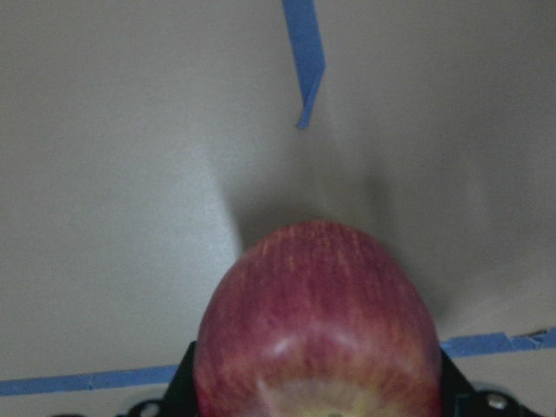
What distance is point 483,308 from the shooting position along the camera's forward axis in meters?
0.156

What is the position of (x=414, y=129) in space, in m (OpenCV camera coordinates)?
(0.046, -0.027, 0.138)

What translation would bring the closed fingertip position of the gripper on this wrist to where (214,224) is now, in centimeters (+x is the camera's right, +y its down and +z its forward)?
(-3.8, -5.1, 0.2)

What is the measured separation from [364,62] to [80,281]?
0.151 metres

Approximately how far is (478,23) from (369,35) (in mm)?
33

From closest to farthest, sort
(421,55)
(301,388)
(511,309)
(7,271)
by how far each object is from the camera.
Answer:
(301,388) < (421,55) < (511,309) < (7,271)

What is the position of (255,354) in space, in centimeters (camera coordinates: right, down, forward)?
(-0.6, 3.9, 10.7)

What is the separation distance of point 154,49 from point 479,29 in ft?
0.352

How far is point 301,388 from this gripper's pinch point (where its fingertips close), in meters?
0.056

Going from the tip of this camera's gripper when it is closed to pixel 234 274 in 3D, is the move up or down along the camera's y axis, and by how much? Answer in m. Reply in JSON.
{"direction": "up", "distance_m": 0.036}

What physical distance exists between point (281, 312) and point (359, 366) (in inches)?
0.96

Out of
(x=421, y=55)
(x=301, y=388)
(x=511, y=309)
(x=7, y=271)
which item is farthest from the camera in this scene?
(x=7, y=271)

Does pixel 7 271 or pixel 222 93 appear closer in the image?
pixel 222 93

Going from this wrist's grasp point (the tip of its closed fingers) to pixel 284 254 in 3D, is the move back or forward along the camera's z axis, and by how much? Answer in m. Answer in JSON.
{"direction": "back", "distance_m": 0.035}

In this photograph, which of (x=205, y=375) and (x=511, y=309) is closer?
(x=205, y=375)

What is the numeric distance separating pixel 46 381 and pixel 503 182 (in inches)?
9.11

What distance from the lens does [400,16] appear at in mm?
127

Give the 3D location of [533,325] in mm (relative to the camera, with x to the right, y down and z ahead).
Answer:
(98, 45, 155)

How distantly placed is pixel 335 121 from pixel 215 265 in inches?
3.00

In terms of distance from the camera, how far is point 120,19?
0.140 metres

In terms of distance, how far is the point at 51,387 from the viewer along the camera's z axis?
20.9 centimetres

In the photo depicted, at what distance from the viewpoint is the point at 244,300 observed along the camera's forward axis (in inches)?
4.61

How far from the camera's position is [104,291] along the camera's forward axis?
182 millimetres

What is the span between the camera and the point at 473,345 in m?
0.162

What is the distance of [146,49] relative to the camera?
0.142 meters

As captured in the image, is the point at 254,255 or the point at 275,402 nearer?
the point at 275,402

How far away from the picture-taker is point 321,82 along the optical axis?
0.450 ft
